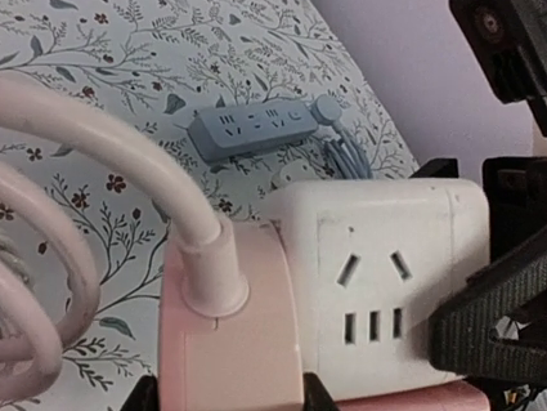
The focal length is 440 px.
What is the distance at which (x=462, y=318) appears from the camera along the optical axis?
95 mm

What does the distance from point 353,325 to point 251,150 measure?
1.135ft

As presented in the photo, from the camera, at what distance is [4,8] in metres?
0.327

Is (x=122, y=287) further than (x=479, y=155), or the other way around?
(x=479, y=155)

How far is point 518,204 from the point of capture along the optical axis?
16.8 centimetres

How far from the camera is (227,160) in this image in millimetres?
423

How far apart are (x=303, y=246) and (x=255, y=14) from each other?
0.598m

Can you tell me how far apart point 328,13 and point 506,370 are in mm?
881

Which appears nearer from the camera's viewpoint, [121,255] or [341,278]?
[341,278]

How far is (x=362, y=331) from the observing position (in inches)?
4.03

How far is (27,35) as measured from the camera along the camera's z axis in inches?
13.11

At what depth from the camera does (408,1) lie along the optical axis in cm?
73.6

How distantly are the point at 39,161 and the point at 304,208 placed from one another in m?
0.264

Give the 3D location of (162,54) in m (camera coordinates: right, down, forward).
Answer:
(-0.117, -0.160, 0.438)

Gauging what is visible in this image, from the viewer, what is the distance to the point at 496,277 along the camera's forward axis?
9.7cm

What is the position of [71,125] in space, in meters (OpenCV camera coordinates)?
(-0.027, -0.010, 0.053)

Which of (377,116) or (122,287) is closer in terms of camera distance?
(122,287)

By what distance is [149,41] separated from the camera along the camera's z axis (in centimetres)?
43.5

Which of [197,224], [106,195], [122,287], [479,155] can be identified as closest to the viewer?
[197,224]

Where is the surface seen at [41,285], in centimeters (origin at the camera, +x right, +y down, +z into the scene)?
(-14.9, 5.4, 25.4)

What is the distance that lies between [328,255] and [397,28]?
2.546 feet

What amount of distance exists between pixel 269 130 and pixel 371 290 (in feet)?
1.165

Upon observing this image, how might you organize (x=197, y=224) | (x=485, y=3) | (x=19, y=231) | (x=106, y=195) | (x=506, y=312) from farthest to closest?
(x=106, y=195)
(x=19, y=231)
(x=485, y=3)
(x=506, y=312)
(x=197, y=224)
